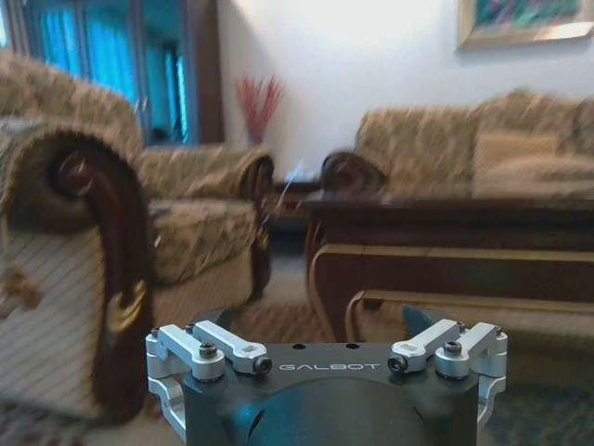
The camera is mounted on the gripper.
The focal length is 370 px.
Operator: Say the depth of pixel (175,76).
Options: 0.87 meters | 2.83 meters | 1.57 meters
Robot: 2.83 meters
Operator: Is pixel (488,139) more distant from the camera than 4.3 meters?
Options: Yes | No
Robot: No
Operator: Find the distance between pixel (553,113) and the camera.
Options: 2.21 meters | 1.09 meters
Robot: 2.21 meters
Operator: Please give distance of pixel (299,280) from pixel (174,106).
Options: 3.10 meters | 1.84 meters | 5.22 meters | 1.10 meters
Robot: 1.84 meters
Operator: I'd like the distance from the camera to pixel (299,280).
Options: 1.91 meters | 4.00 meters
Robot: 1.91 meters
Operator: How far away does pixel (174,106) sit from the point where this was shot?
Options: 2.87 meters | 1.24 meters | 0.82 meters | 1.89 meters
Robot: 2.87 meters
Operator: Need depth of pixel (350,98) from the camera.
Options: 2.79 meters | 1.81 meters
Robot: 2.79 meters
